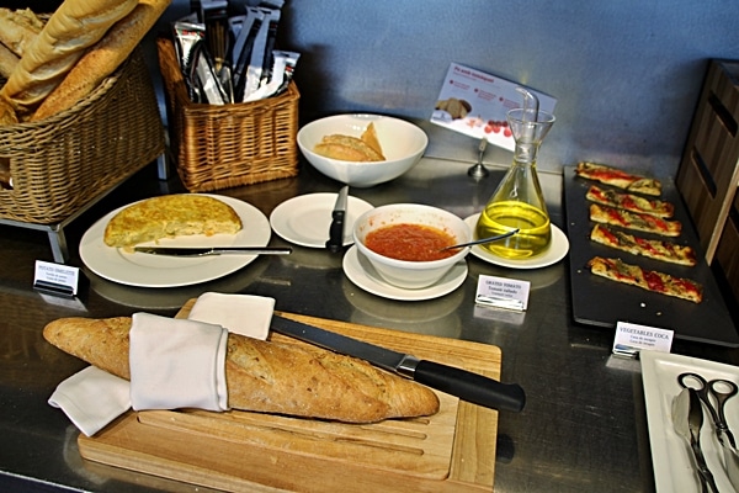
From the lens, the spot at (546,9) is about 1.62 m away.
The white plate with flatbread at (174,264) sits 1.38 m from the camera.
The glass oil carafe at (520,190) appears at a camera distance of 1.42 m.
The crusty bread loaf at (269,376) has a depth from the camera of 1.09 m.
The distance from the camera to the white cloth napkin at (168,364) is 1.08 m.
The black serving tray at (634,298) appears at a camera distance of 1.35 m.
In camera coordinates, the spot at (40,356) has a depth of 1.23 m.
